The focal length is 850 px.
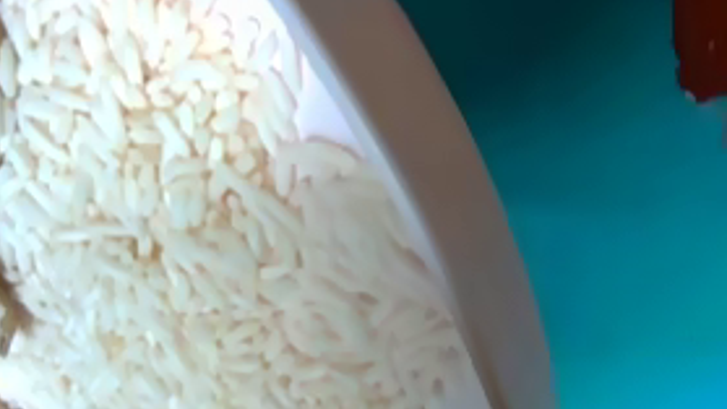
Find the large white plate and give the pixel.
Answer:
[212,222]

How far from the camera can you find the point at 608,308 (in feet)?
0.696

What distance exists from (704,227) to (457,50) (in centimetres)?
7.2

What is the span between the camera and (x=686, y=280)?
196mm

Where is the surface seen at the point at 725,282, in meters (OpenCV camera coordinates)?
(0.086, 0.019, 0.190)

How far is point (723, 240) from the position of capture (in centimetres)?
18.6

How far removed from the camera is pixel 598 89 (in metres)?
0.187

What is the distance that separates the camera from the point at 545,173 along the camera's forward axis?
0.670 feet

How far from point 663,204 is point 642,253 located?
0.050 feet

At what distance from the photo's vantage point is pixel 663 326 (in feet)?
0.674

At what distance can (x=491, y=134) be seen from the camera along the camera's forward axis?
0.678ft

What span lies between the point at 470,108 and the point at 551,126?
0.021 m

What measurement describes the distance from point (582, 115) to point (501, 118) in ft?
0.068

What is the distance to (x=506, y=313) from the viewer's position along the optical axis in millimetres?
81

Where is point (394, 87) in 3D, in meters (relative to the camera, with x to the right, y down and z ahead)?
(0.003, -0.011, 0.078)
